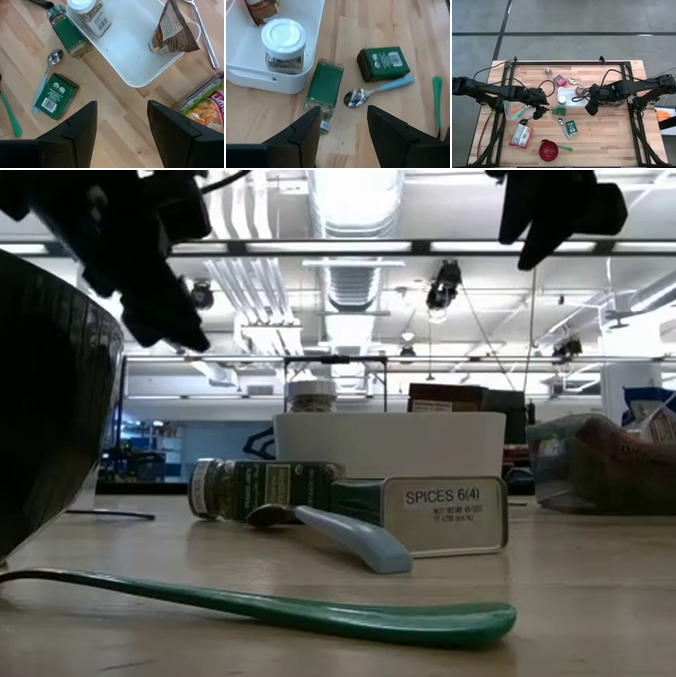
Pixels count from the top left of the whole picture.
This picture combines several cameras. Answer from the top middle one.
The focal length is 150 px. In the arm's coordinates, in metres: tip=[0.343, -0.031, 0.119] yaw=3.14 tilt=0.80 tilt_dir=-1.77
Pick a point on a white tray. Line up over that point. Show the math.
White tray: at (236, 70)
Going straight down, the gripper lands at: (324, 130)
Gap right in the image ≈ -0.107 m
Gap up in the image ≈ 0.057 m
Image right, in the arm's axes = (cos(yaw), sin(yaw)) = (cos(3.14), sin(3.14)) = (-1.000, 0.002)
Image up, in the arm's axes = (-sin(yaw), cos(yaw)) = (-0.002, -1.000)
Move = gap right × image right + gap up × image up = -0.107 × (-1.000, 0.002) + 0.057 × (-0.002, -1.000) = (0.107, -0.057) m
Goal = tip + move = (0.343, -0.031) + (0.107, -0.057) = (0.450, -0.088) m
Length of the move = √(0.107² + (-0.057)²) = 0.121 m
Lined up before moving (within 0.02 m)? 0.121 ≥ 0.02, so no
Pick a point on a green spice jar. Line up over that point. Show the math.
Green spice jar: at (322, 88)
Going straight down, the gripper lands at: (324, 130)
Gap right in the image ≈ -0.005 m
Gap up in the image ≈ 0.055 m
Image right, in the arm's axes = (cos(yaw), sin(yaw)) = (cos(3.14), sin(3.14)) = (-1.000, 0.002)
Image up, in the arm's axes = (-sin(yaw), cos(yaw)) = (-0.002, -1.000)
Move = gap right × image right + gap up × image up = -0.005 × (-1.000, 0.002) + 0.055 × (-0.002, -1.000) = (0.005, -0.055) m
Goal = tip + move = (0.343, -0.031) + (0.005, -0.055) = (0.348, -0.086) m
Length of the move = √(0.005² + (-0.055)²) = 0.055 m
Lined up before moving (within 0.02 m)? 0.055 ≥ 0.02, so no
